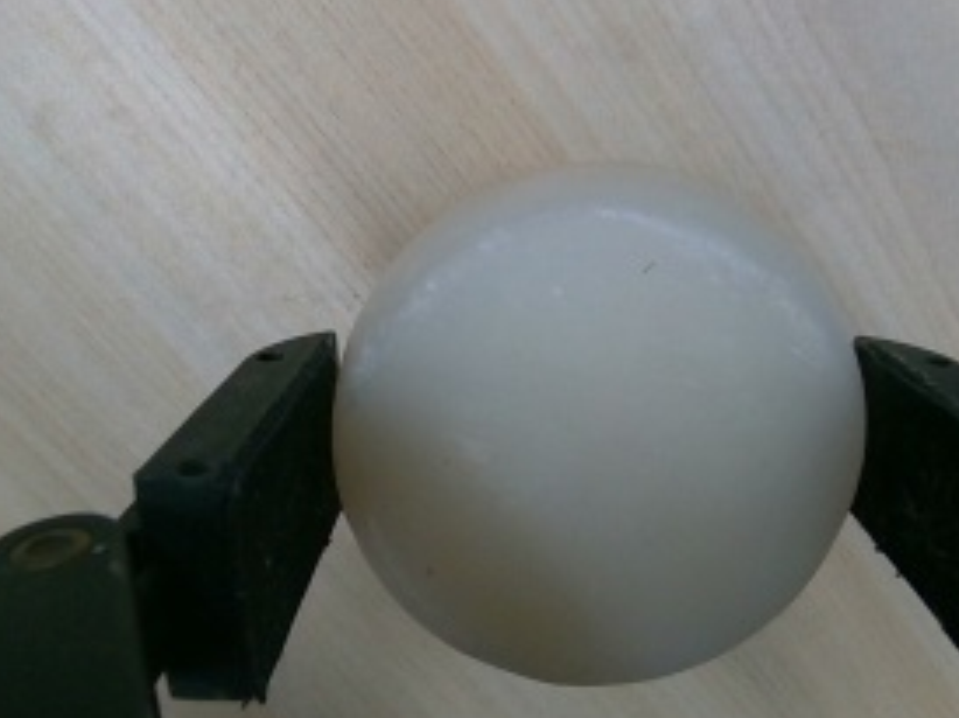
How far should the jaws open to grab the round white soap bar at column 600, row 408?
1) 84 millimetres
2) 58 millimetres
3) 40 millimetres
2
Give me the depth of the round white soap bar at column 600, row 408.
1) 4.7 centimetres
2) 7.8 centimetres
2
